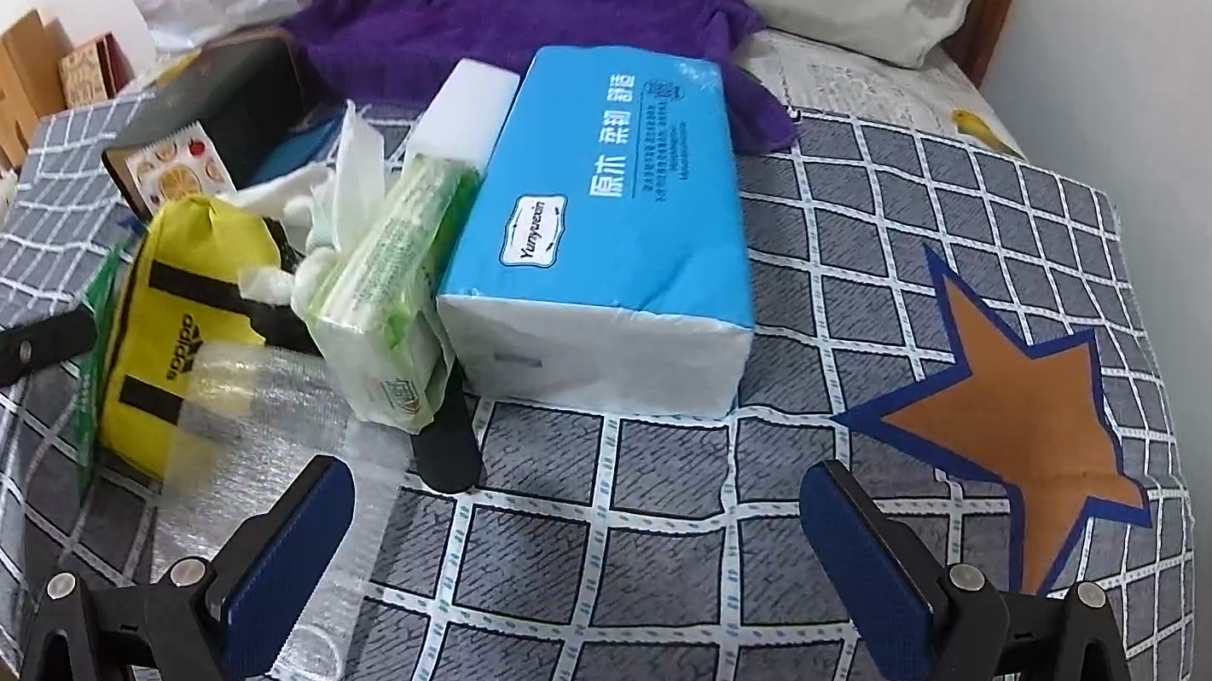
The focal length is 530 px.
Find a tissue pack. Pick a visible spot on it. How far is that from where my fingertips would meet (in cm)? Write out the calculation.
Where the fingertips would meet: at (581, 455), depth ≈ 12.9 cm
Tissue pack: at (597, 286), depth ≈ 13.8 cm
Forward = object depth − fingertip depth = 13.8 − 12.9 = 0.9 cm
Right of the fingertips ≈ 0.4 cm
Down from the fingertips ≈ -4.3 cm
Distance = √(forward² + right² + down²) = √(0.9² + 0.4² + (-4.3)²) = 4.4 cm
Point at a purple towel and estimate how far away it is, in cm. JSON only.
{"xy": [384, 32], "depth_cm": 36.1}
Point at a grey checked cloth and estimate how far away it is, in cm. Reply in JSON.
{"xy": [611, 640], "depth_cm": 12.3}
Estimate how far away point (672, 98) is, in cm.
19.2
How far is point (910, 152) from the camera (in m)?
0.260
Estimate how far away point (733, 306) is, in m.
0.138
